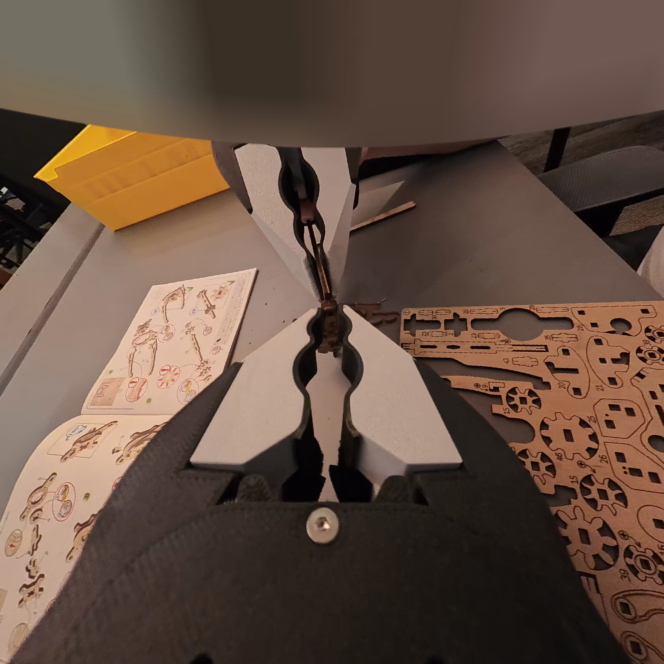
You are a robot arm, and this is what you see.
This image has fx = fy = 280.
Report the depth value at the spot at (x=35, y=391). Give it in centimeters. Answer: 29.0 centimeters.
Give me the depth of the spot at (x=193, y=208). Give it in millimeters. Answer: 418 millimeters.
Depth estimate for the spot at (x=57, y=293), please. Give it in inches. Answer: 15.7 inches.
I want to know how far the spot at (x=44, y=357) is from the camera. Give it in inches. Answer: 12.6 inches.
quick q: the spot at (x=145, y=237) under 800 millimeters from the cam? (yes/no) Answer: Yes.
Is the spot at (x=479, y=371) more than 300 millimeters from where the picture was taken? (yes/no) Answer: No.
